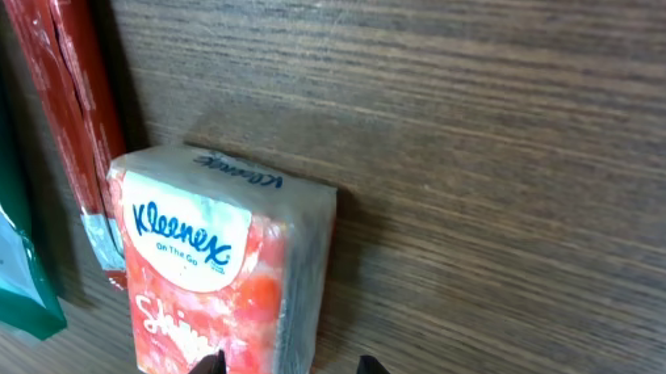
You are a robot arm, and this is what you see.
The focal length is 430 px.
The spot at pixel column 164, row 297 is 3 cm above the table.
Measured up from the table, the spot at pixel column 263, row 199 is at 2 cm.
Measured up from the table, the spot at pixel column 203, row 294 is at 3 cm.
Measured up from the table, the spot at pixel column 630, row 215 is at 0 cm.
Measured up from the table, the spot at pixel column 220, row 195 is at 2 cm.
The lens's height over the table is 9 cm.
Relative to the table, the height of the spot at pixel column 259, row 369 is 3 cm.
